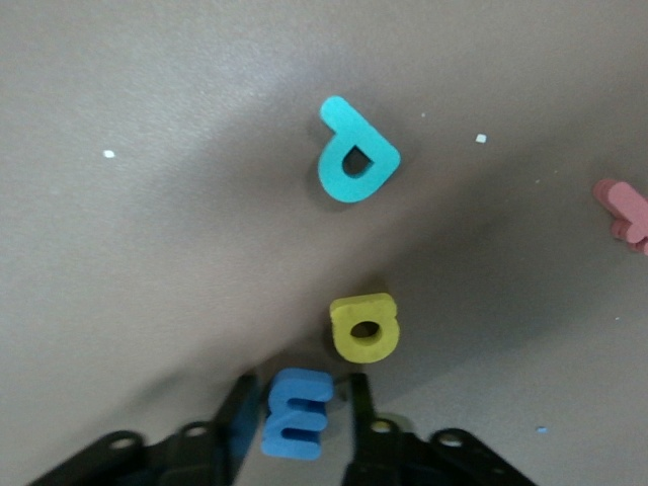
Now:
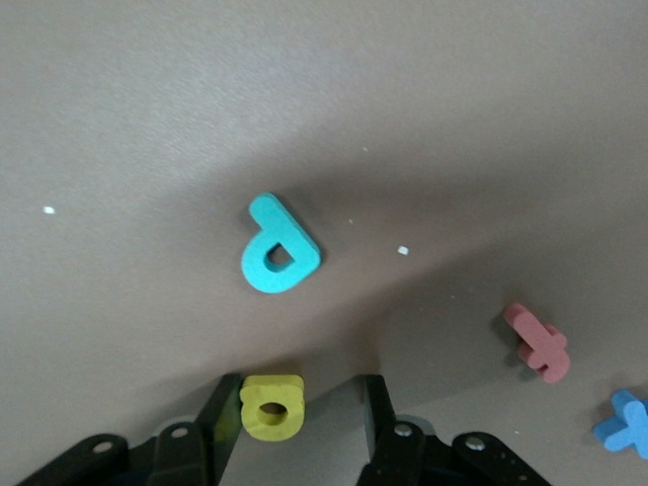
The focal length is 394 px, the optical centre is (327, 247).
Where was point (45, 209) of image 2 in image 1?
[105, 153]
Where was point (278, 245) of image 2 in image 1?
[355, 148]
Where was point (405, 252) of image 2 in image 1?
[483, 140]
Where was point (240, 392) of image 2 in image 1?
[332, 313]
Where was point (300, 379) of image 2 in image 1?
[389, 296]
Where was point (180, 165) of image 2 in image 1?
[238, 81]
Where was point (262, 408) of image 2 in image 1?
[355, 329]
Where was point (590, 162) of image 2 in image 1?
out of view
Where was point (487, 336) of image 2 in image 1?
[578, 219]
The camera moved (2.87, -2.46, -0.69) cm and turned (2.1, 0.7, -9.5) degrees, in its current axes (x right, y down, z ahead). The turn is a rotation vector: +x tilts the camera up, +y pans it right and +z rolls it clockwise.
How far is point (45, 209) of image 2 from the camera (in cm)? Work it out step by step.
Same point in image 1: (105, 153)
Lens distortion: small
Without the rotation = (105, 153) rotated by (-2.1, -0.7, 9.5) degrees = (118, 132)
Disparity in y = 132 - 209 = -77 px
Pixels from centre = 132 - 247 = -115 px
Depth = (focal length * move down - pixels from centre * move ahead) / disparity = (394 * (-2.46) - (-115) * (-0.69)) / (-77) = (-969.24 - 79.35) / (-77) = -1048.59 / (-77) = 13.6 cm
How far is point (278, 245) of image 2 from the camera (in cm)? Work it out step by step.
Same point in image 1: (355, 148)
Lens distortion: small
Without the rotation = (355, 148) rotated by (-2.1, -0.7, 9.5) degrees = (365, 169)
Disparity in x = 365 - 278 = 87 px
Pixels from centre = 365 - 327 = 38 px
Depth = (focal length * move right - pixels from centre * move ahead) / disparity = (394 * 2.87 - 38 * (-0.69)) / 87 = (1130.78 - (-26.22)) / 87 = 1157 / 87 = 13.3 cm
